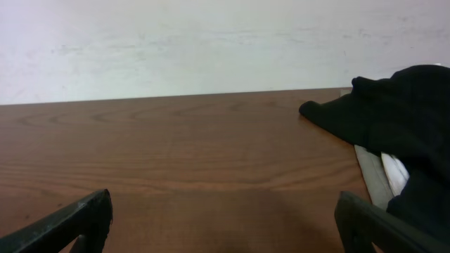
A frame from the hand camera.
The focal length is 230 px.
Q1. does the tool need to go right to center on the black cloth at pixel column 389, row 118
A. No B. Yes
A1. B.

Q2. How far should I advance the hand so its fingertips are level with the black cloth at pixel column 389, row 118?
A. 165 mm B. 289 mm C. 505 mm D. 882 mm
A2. B.

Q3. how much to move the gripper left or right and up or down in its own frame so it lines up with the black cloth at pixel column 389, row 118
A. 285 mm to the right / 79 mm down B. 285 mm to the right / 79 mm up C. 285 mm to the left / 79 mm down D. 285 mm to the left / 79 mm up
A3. A.

